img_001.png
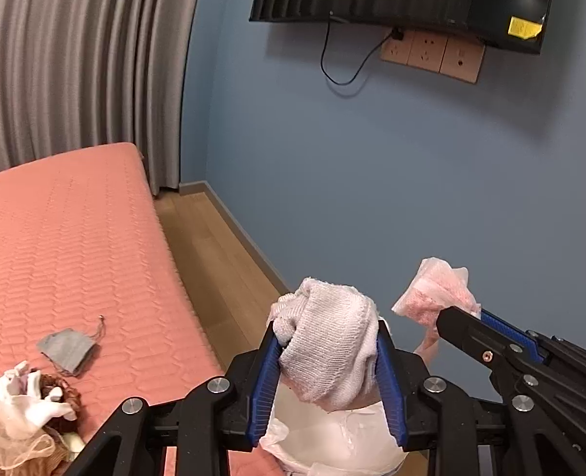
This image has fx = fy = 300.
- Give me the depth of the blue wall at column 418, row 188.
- About 60.9 cm.
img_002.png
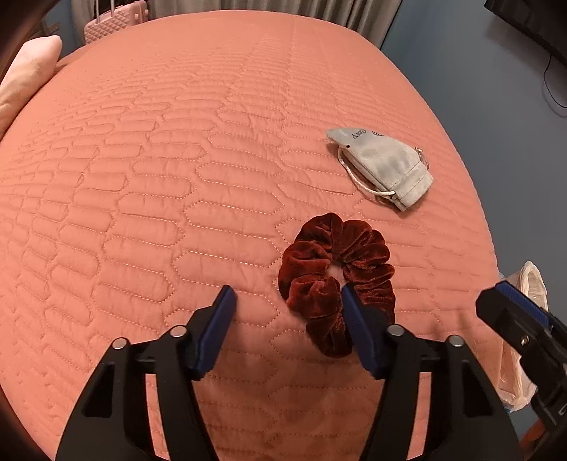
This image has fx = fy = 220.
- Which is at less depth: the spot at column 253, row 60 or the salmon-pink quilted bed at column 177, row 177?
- That would be the salmon-pink quilted bed at column 177, row 177.
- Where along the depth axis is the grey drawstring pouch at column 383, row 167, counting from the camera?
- Roughly 16.9 cm.
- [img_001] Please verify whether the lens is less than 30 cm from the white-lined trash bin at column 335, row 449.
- no
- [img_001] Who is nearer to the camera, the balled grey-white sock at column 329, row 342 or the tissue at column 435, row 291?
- The balled grey-white sock is the nearer one.
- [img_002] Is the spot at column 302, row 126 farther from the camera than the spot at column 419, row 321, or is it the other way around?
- The spot at column 302, row 126, it's more distant.
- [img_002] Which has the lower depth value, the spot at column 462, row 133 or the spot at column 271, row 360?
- The spot at column 271, row 360 is nearer the lens.
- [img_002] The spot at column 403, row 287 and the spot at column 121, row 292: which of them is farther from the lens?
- The more distant is the spot at column 403, row 287.
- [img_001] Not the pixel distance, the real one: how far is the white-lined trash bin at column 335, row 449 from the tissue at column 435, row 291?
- Best guess: 48.2 cm.
